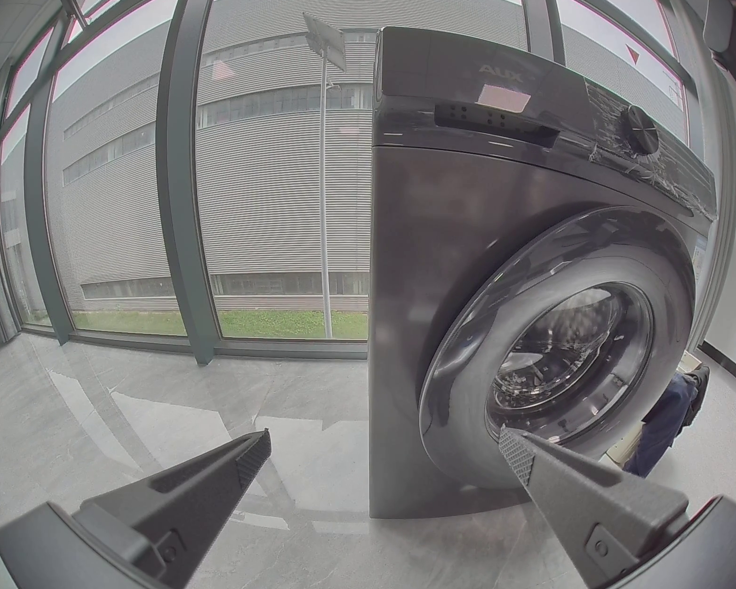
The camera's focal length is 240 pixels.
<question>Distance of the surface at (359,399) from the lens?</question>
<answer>0.855 meters</answer>
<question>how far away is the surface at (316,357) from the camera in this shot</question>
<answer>1.086 meters</answer>
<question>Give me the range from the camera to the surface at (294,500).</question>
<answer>0.490 meters</answer>
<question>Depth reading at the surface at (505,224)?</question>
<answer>0.206 meters</answer>
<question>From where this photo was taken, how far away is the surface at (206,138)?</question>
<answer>0.816 meters</answer>
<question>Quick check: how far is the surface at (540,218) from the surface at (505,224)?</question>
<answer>0.039 meters</answer>
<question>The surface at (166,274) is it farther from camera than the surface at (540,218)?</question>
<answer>yes</answer>
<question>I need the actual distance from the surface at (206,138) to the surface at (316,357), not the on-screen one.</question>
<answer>1.070 meters</answer>
